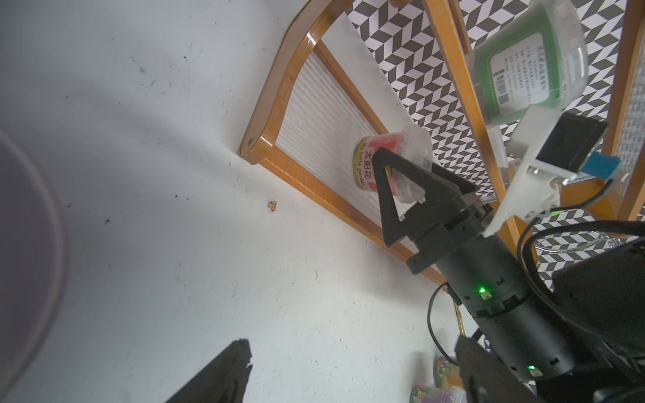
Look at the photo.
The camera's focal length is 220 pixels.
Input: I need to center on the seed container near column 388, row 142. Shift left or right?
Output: right
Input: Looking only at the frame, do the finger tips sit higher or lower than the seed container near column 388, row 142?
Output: lower
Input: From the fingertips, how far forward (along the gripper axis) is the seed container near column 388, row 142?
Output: 0.164 metres
